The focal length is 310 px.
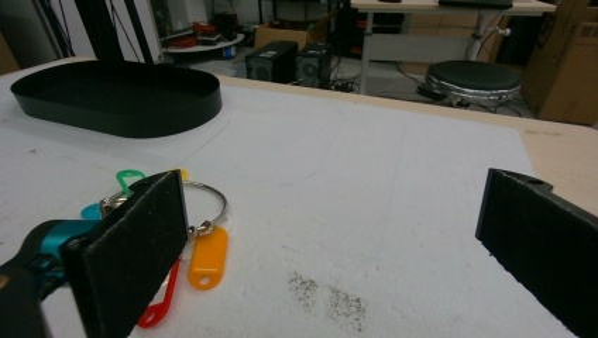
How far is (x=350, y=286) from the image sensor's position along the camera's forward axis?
0.638 ft

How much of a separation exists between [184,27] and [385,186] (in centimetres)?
316.3

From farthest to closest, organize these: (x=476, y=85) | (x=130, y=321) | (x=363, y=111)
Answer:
(x=476, y=85)
(x=363, y=111)
(x=130, y=321)

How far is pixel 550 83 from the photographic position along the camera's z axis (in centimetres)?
175.1

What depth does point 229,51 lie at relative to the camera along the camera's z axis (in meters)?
3.03

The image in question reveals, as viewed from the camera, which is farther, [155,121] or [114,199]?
[155,121]

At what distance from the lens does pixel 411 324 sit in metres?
0.17

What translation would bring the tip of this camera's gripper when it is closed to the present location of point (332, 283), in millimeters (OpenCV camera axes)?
(13, 67, 84)

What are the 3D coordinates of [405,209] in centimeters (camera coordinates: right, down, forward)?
(8.8, 3.4, 25.3)

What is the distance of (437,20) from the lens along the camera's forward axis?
90.08 inches

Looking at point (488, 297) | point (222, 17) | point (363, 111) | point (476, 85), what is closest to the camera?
point (488, 297)

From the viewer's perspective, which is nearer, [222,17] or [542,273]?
[542,273]

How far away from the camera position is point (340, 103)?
42.3cm

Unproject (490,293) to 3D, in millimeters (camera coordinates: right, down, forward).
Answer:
(119, 78, 190)

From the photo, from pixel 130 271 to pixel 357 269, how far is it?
0.541 ft

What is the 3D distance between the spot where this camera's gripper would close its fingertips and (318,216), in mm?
137

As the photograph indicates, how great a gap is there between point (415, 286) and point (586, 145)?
0.960ft

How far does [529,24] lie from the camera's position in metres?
2.10

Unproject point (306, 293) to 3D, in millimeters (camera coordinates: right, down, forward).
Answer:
(5, 78, 190)

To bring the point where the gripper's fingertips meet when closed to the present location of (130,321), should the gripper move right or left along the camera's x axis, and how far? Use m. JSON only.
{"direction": "left", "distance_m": 0.045}

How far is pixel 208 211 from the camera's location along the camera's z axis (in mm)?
250

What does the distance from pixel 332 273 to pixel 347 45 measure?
2.92 meters

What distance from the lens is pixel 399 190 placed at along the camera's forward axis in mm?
272

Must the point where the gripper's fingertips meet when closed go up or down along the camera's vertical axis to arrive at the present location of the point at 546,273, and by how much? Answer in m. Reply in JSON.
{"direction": "down", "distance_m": 0.018}

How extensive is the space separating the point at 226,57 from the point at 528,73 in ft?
8.35

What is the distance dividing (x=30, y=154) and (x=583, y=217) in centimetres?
43.2

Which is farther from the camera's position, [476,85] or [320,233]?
[476,85]
